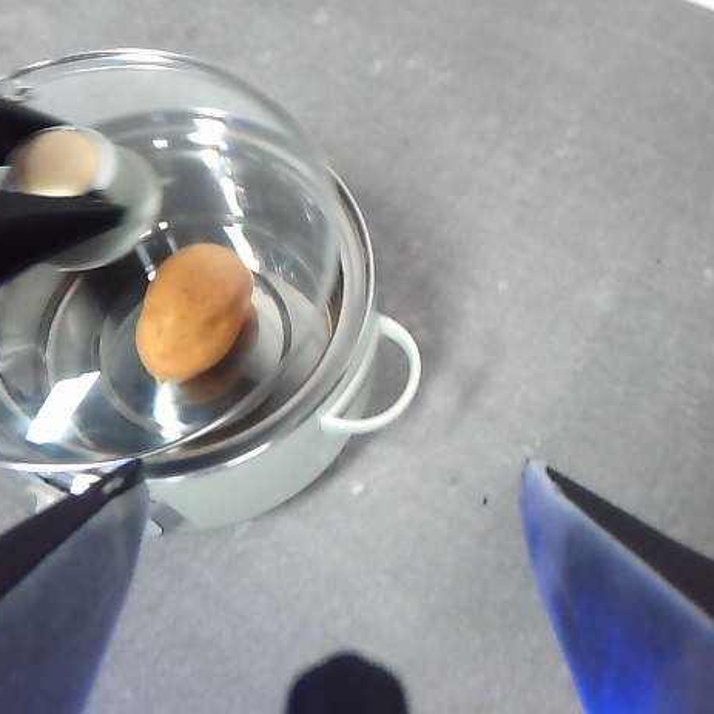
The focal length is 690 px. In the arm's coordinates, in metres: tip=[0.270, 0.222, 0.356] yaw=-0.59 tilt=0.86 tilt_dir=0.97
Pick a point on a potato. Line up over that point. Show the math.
Potato: at (198, 293)
Going straight down, the gripper lands at: (318, 637)
Gap right in the image ≈ -0.077 m
Gap up in the image ≈ 0.177 m
Image right, in the arm's axes = (cos(yaw), sin(yaw)) = (cos(-0.59), sin(-0.59)) = (0.831, -0.556)
Image up, in the arm's axes = (-sin(yaw), cos(yaw)) = (0.556, 0.831)
Move = gap right × image right + gap up × image up = -0.077 × (0.831, -0.556) + 0.177 × (0.556, 0.831) = (0.034, 0.190) m
New position = tip + move = (0.270, 0.222) + (0.034, 0.190) = (0.304, 0.412) m
Length of the move = √(0.034² + 0.190²) = 0.193 m
Lined up before moving (within 0.02 m)? 0.193 ≥ 0.02, so no
